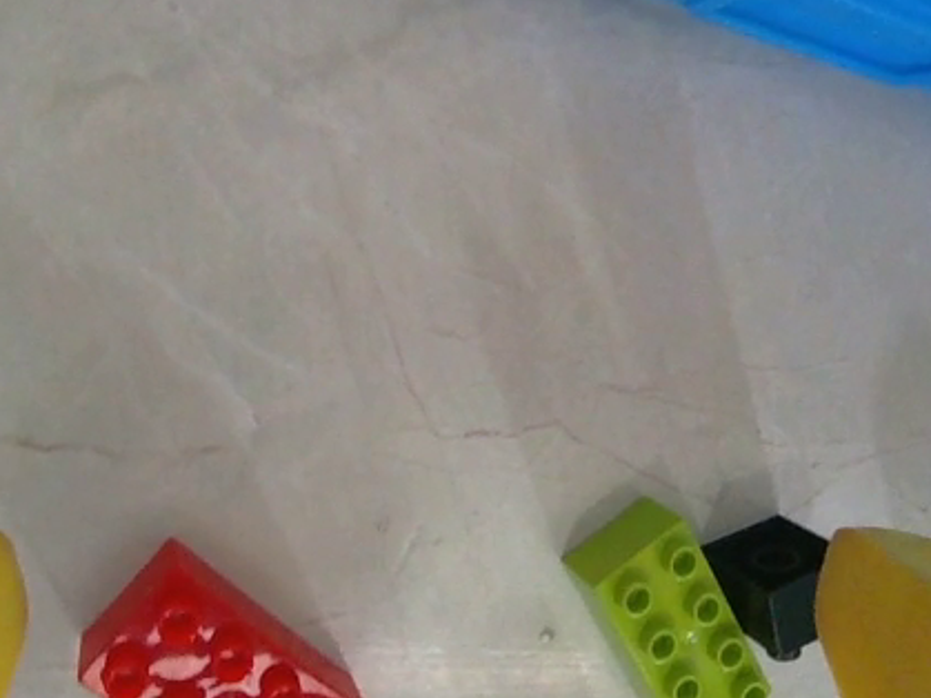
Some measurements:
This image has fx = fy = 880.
In the camera's view, shifting the gripper which way, right or left, would narrow the sideways gap to the lime brick at pixel <643, 572>?
right
Would it be wrong to say the lime brick at pixel <643, 572> is in the right half of the picture?
no
